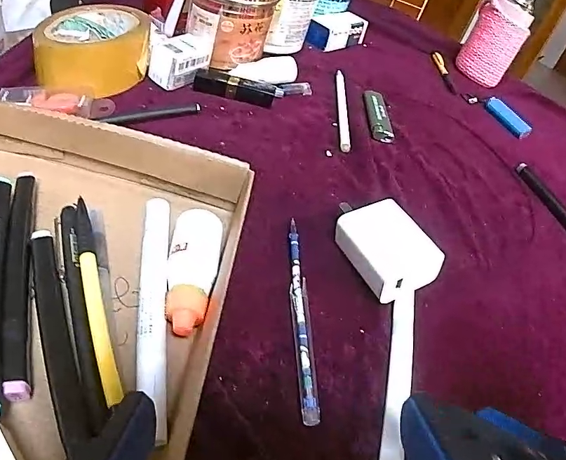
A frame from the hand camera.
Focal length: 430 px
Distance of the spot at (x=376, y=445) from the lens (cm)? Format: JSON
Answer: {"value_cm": 20.0}
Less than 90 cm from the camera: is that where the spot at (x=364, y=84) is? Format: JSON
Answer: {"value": true}
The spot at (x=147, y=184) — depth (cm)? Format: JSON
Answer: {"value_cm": 27.3}
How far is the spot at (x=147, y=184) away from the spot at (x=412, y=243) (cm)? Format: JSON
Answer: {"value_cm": 17.4}
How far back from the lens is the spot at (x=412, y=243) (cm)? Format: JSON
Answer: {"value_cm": 26.0}
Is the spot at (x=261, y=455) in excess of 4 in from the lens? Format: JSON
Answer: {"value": true}
